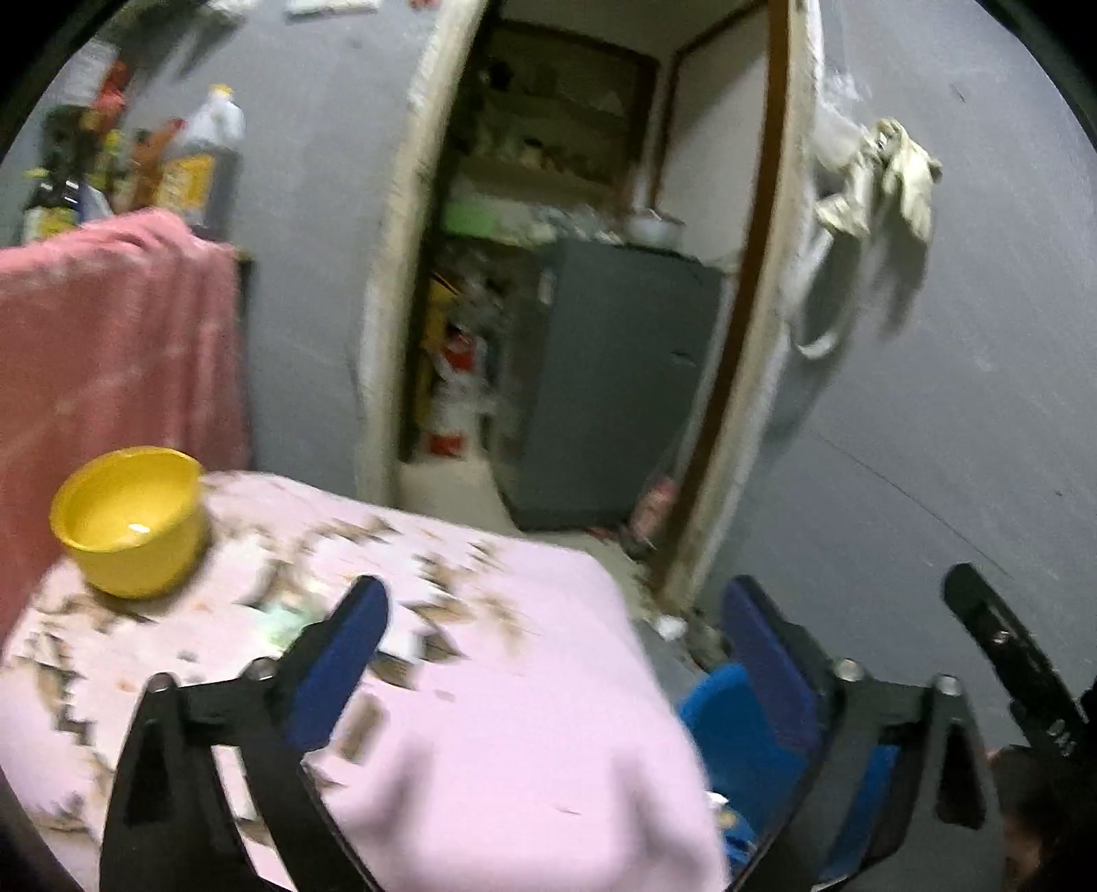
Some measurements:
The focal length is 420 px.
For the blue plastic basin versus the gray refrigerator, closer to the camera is the blue plastic basin.
